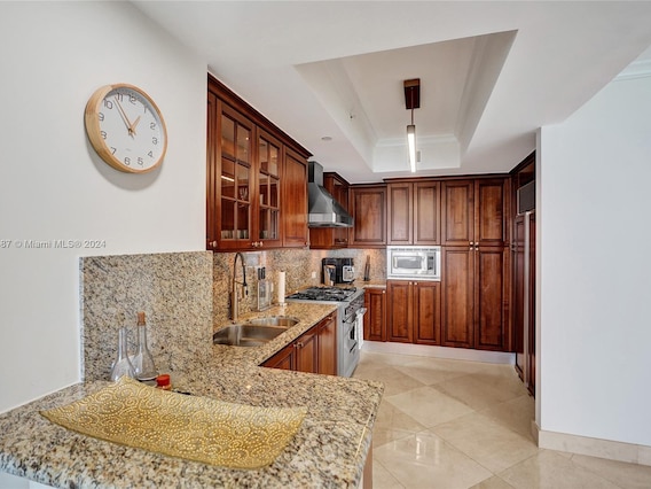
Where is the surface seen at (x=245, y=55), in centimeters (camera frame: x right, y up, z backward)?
(-40, 95, -164)

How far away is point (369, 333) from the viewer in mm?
4691

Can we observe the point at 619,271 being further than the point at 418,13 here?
Yes

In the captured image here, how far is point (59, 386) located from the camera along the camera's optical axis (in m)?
1.04

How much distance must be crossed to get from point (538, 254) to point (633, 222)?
0.60m

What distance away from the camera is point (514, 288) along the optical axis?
12.5 feet

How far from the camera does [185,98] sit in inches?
61.6

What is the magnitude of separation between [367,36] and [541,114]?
1.48 m

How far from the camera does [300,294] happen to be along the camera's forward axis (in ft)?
11.7

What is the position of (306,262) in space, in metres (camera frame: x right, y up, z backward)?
(-0.25, -0.24, -4.32)

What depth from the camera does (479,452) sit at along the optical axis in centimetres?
240

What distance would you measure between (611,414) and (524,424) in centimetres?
66

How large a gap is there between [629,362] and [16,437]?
3247 mm

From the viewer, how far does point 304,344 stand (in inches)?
89.7

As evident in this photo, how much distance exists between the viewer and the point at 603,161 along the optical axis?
7.63ft

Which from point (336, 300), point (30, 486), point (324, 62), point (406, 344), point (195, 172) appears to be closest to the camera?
point (30, 486)

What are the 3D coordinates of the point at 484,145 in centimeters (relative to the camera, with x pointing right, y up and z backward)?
(145, 91, -300)

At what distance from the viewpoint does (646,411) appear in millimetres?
2244

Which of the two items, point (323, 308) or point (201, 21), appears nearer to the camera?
point (201, 21)

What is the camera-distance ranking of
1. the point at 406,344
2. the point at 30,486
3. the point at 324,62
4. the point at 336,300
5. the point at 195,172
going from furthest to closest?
the point at 406,344 > the point at 336,300 > the point at 324,62 > the point at 195,172 > the point at 30,486

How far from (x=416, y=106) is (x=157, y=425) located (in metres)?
3.17

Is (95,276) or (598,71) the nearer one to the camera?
(95,276)

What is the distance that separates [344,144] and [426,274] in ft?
7.82
